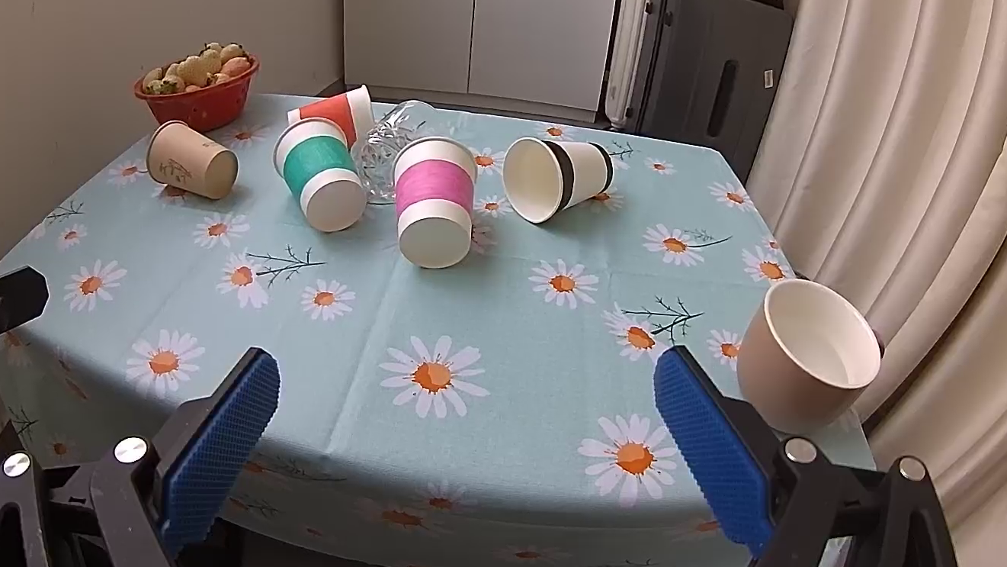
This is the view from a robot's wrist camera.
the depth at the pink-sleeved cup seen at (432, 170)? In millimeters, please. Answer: 367 mm
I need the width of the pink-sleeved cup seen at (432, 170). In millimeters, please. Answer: 58 mm
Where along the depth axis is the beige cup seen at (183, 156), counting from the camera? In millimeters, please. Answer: 397 mm
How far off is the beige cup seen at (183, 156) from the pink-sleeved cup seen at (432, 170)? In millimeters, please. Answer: 253 mm
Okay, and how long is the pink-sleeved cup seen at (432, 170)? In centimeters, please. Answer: 11.0 cm
